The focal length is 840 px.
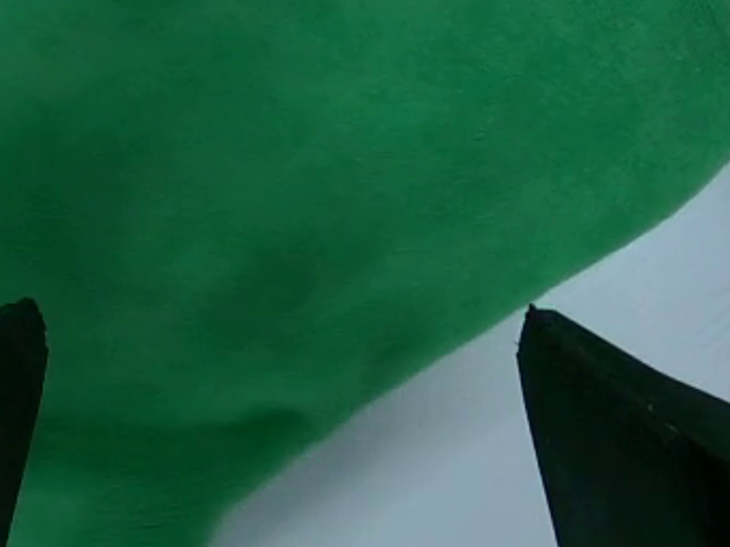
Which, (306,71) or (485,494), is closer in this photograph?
(306,71)

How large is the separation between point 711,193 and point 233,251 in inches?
4.87

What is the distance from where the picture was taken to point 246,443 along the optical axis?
210mm

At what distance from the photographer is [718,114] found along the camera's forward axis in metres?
0.196

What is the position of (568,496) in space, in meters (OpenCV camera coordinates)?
(0.029, 0.032, 0.125)

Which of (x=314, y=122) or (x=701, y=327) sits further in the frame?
(x=701, y=327)

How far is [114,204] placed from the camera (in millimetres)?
181

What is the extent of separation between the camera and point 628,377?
109 millimetres

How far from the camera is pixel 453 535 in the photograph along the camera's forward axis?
0.804 feet

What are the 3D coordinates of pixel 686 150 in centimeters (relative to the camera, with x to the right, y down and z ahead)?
(7.5, -2.9, 19.8)

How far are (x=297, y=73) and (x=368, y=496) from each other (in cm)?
12.1

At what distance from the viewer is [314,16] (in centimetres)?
17.2

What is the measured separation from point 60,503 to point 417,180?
11.1 centimetres

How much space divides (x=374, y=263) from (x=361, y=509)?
0.262ft

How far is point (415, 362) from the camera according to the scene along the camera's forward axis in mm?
209

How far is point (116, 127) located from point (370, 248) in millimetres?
63

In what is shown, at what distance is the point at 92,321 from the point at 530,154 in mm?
107

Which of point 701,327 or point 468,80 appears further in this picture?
point 701,327

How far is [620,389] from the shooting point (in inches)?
4.11

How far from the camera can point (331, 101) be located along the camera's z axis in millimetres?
180

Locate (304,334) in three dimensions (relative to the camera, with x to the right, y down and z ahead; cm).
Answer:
(-1.5, 1.4, 20.1)
